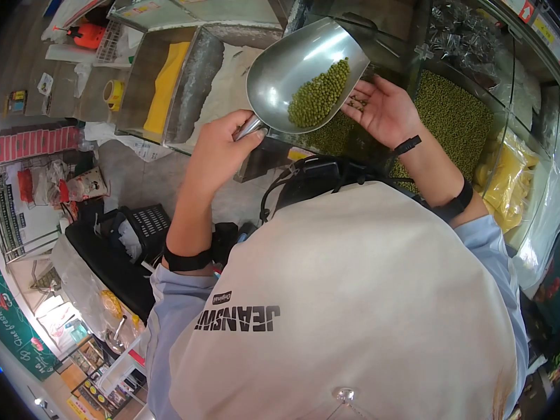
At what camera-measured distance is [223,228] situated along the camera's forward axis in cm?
32.4

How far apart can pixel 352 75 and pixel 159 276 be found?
0.386m

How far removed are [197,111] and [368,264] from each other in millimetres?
722

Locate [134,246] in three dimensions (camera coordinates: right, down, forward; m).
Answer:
(-1.131, 0.299, 1.391)

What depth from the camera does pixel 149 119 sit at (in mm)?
741

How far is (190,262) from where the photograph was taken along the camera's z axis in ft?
0.898

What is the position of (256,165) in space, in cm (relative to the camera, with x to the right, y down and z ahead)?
(-6.5, -12.3, 58.7)

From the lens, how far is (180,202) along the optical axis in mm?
245

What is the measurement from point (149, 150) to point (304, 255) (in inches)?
59.95

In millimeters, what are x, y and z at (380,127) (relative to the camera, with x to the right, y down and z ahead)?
(133, -108, 249)

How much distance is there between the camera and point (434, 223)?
14.8cm

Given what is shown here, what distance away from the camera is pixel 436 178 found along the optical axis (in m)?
0.217

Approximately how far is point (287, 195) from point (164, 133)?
46.2 cm

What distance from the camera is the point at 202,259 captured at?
0.283 metres

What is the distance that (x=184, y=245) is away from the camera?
0.825 ft

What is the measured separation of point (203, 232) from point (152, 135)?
0.738 meters

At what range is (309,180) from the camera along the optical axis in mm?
326
